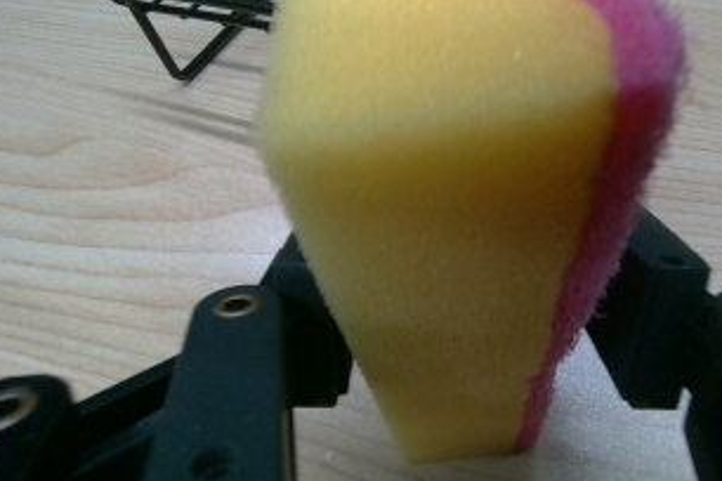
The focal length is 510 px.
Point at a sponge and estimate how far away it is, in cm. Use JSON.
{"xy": [465, 114], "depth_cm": 3.5}
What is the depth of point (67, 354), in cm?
14.4
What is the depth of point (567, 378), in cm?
12.9
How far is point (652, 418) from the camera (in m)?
0.122
